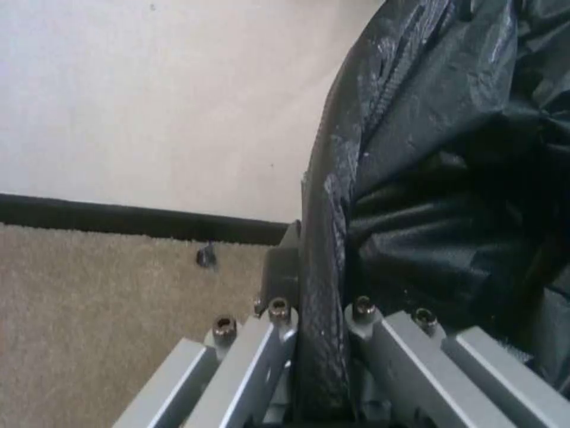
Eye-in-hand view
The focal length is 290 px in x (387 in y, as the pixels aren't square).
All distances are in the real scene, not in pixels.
[request] Find the distance between point <168, 110> and point <174, 277>.
[reply] ~23.7 centimetres
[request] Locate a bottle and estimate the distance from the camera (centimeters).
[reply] I can't answer that: there isn't a bottle in the photo.
[request] I need to know: is point <113, 21> nearer the camera than the trash bag seen at <321, 249> is?
[reply] no
